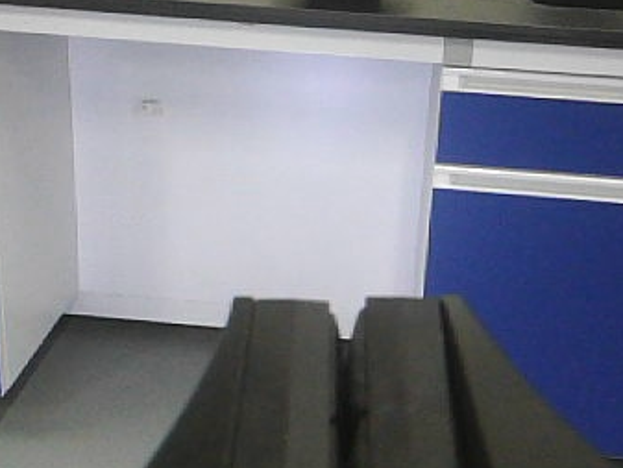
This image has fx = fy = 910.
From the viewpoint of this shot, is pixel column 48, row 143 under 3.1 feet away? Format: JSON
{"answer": false}
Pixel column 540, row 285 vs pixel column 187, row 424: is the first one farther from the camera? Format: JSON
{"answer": true}
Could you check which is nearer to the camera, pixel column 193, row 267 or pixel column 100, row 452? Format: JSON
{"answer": "pixel column 100, row 452"}
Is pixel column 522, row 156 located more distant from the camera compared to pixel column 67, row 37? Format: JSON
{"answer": false}
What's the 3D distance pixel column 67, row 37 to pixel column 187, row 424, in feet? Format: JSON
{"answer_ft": 5.5}
